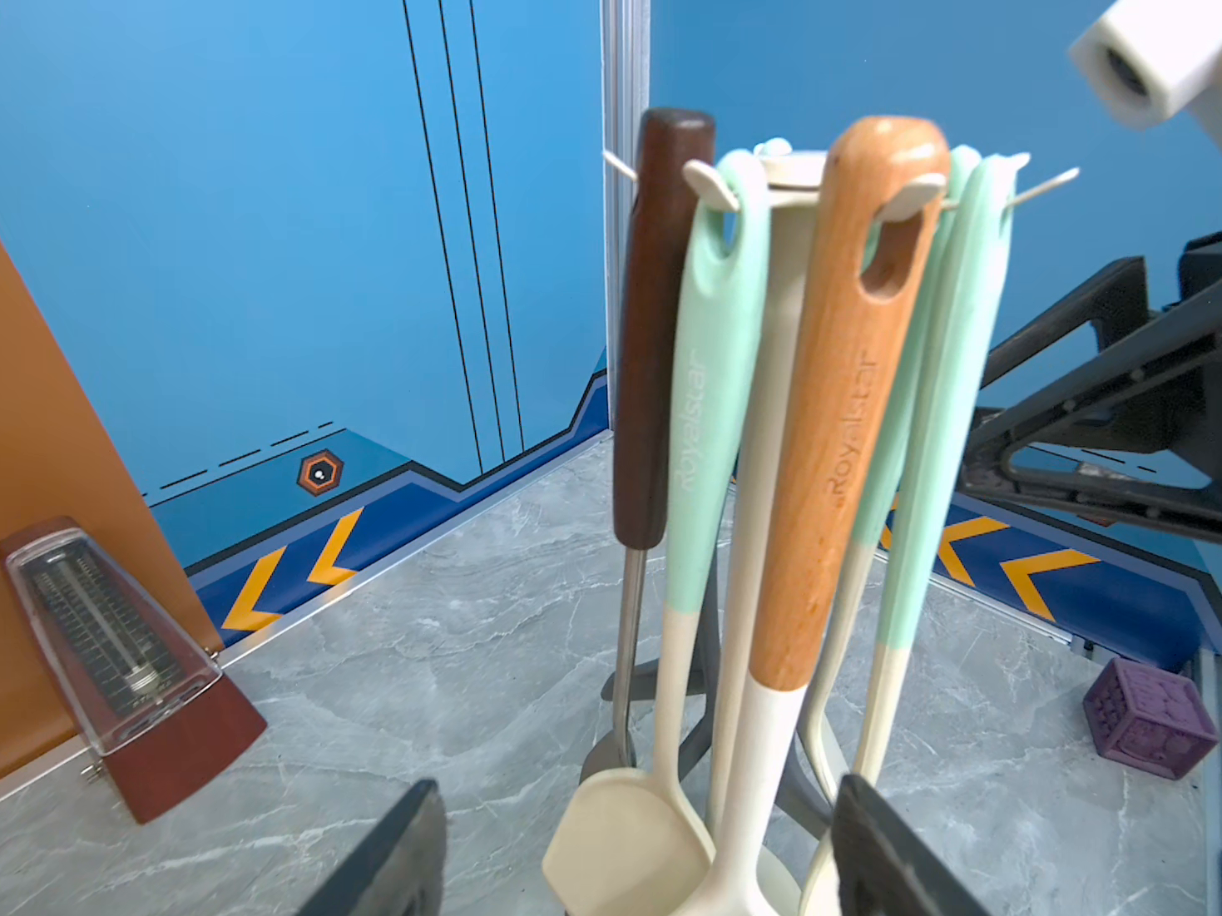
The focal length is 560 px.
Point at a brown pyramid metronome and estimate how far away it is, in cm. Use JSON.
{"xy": [163, 715], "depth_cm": 40.1}
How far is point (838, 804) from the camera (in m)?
0.089
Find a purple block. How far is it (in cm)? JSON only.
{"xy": [1150, 722], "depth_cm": 42.9}
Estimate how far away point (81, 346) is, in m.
0.406
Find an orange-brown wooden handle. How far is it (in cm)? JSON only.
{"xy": [856, 306], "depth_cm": 10.7}
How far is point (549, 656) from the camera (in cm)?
53.2
